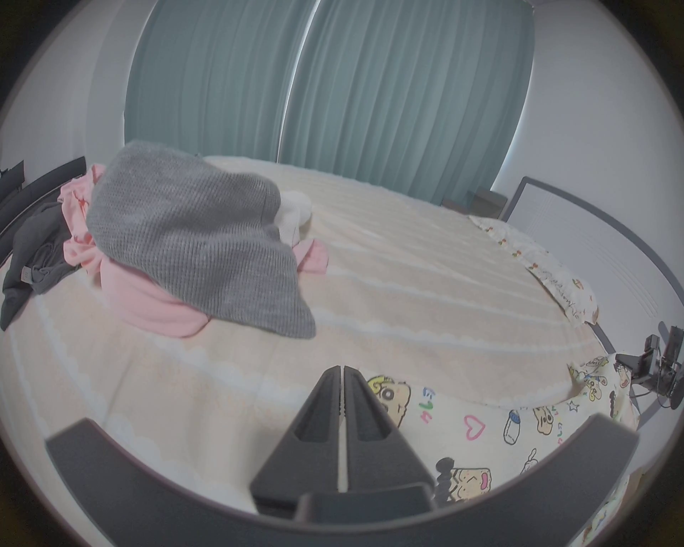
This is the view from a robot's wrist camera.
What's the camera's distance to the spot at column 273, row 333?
0.146 m

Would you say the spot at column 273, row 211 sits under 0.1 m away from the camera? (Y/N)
N

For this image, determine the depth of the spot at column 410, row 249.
0.349 m

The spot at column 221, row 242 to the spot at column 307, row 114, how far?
1.293 m

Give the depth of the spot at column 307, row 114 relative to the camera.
0.946 m

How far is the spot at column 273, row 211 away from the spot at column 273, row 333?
0.134 m

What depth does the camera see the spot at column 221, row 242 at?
0.129 m

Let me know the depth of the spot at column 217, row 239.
0.129 m

